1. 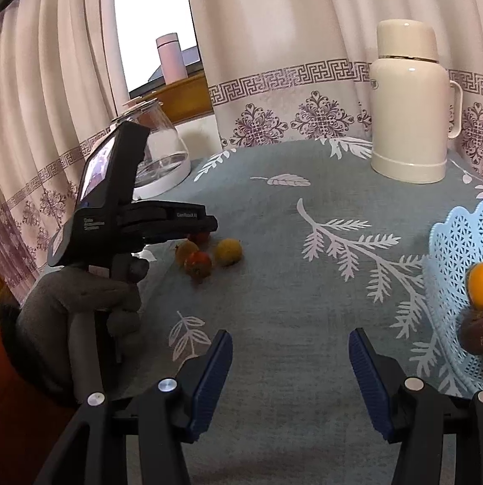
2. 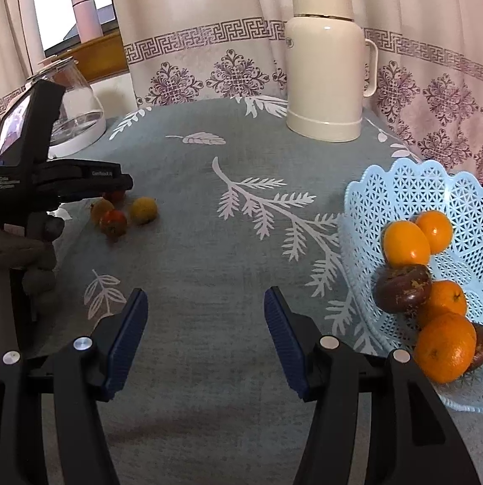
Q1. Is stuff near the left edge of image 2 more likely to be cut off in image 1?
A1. No.

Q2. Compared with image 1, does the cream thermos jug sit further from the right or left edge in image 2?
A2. Right.

